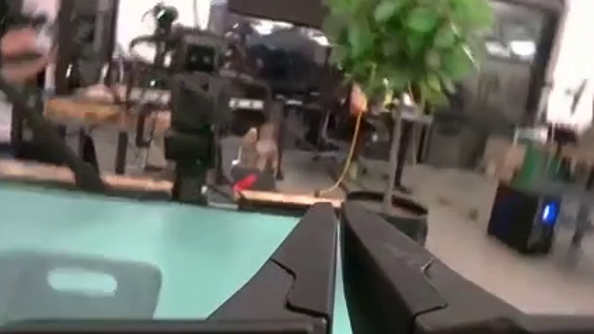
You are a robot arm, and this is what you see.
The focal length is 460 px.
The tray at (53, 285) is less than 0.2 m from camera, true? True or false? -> False
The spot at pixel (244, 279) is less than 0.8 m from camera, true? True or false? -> True
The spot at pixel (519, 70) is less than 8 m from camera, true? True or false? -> True
